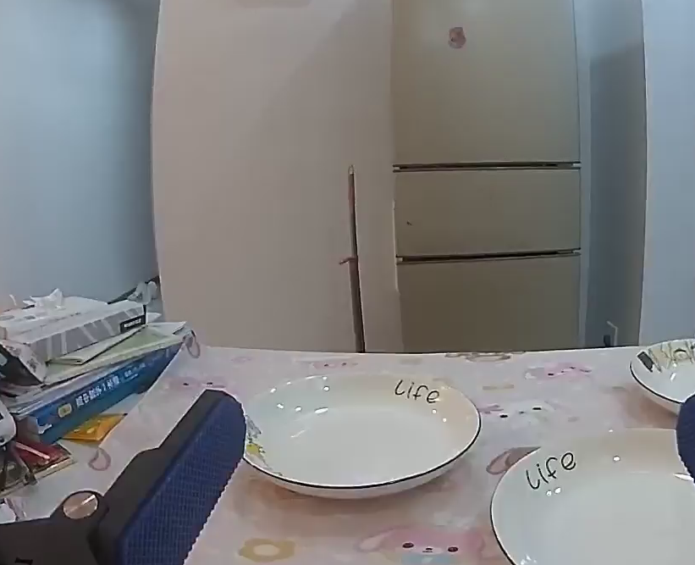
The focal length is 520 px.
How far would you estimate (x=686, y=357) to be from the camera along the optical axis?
492 millimetres

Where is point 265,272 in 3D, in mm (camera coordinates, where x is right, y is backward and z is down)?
(-305, -1914, -35)

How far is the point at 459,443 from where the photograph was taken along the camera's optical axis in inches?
15.72

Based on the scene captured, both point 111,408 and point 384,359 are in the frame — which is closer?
point 111,408

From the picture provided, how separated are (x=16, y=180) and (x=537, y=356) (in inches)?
116.33

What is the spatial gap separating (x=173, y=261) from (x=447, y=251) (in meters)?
1.11

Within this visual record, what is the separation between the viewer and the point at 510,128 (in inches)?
50.89

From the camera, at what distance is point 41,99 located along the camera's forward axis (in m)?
2.66

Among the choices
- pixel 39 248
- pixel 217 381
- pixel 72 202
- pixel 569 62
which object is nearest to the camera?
pixel 217 381

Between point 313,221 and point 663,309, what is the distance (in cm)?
124.0

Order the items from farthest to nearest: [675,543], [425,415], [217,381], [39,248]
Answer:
[39,248] → [217,381] → [425,415] → [675,543]

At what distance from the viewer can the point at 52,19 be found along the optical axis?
2591 mm

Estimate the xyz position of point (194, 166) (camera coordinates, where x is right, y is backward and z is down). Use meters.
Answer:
(-0.590, -1.872, -0.418)

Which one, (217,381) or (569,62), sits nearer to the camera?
(217,381)

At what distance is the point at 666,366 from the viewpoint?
48.5cm

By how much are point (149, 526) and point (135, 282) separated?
13.844ft

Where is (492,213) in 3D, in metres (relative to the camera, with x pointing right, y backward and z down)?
(0.384, -1.342, -0.185)

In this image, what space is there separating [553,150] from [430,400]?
105.9 cm

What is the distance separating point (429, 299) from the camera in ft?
4.60

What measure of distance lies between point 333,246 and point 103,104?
2549 mm

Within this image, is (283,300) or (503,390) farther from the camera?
(283,300)

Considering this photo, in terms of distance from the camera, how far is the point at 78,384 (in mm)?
468

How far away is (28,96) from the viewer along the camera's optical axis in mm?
2518
